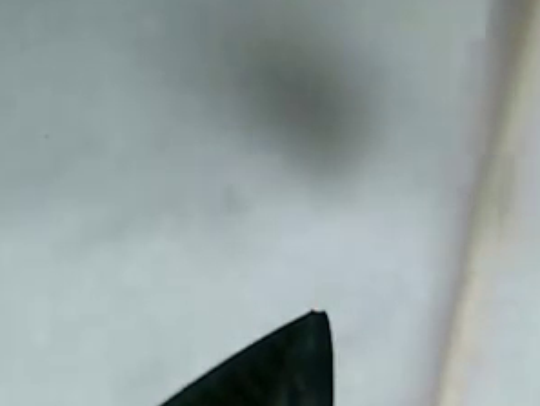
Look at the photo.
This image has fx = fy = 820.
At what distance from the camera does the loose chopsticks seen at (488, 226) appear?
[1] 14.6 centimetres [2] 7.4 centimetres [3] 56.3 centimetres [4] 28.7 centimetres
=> 1
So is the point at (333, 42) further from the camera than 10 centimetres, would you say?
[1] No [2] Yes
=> 2
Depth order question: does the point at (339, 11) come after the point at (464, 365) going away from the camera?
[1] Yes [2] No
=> 2
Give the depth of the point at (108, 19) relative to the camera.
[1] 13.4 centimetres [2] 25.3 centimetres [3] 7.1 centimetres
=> 1
